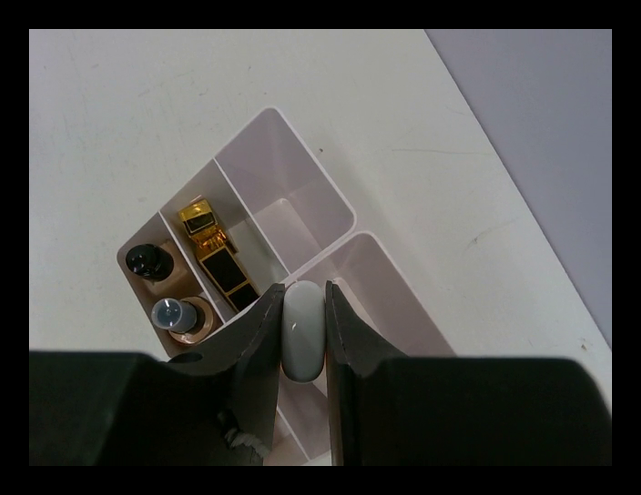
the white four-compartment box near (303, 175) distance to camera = 248 millimetres
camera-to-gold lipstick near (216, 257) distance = 257 millimetres
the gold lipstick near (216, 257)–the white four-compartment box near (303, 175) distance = 86 millimetres
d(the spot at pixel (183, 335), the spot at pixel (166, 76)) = 284 millimetres
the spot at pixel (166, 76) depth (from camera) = 376 millimetres
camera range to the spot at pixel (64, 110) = 363 millimetres
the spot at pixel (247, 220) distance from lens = 334 millimetres
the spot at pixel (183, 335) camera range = 253 millimetres
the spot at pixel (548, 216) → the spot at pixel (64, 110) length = 491 millimetres
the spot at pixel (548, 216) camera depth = 332 millimetres
